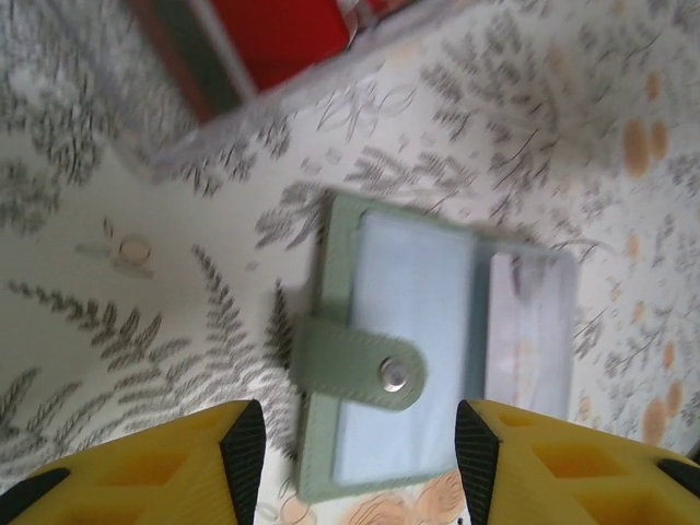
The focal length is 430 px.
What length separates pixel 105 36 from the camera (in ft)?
0.36

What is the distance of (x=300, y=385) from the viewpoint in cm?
13.3

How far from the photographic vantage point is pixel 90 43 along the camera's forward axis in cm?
10.8

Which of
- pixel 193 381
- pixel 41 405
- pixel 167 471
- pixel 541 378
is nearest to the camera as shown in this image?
pixel 167 471

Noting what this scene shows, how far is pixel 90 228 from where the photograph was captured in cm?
10.9

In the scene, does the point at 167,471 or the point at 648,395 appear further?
the point at 648,395

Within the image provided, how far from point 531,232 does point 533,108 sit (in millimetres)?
64

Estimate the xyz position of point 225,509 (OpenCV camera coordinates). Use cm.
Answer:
(-2.1, 4.0, 6.8)

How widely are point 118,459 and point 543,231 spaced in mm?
217

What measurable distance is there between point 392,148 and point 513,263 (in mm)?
72

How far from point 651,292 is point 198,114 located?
0.33 m

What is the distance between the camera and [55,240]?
4.12 inches

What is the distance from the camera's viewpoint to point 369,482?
0.513 feet

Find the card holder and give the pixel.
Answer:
(427, 350)

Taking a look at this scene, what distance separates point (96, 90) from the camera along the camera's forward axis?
10.9 cm

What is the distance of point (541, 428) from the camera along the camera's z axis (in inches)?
2.88

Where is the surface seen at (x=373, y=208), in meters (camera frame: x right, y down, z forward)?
(0.007, -0.020, 0.156)

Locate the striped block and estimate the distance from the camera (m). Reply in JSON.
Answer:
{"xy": [263, 44], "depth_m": 0.087}

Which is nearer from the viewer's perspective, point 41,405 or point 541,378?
point 41,405
